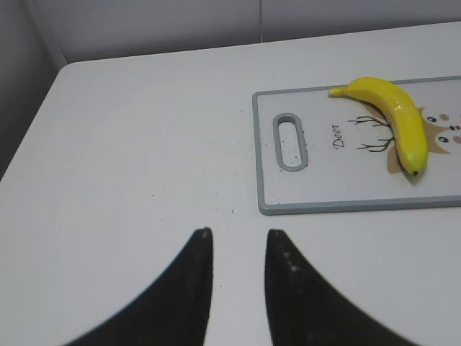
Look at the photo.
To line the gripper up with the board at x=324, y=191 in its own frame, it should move 10cm to the right and 11cm down.
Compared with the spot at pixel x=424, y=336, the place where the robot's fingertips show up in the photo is higher.
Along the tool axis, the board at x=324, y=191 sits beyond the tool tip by 27cm.
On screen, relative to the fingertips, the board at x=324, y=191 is higher.
